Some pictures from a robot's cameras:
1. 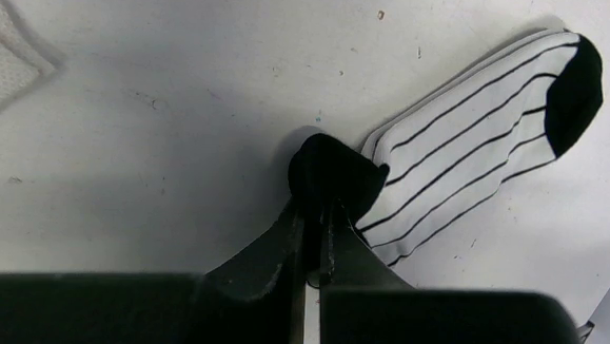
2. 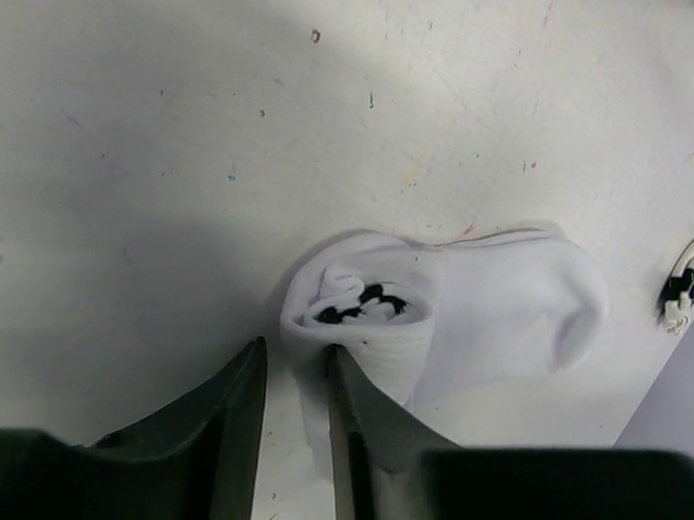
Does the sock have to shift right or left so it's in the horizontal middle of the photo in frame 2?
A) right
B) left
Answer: B) left
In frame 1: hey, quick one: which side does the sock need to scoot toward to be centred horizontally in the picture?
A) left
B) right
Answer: A) left
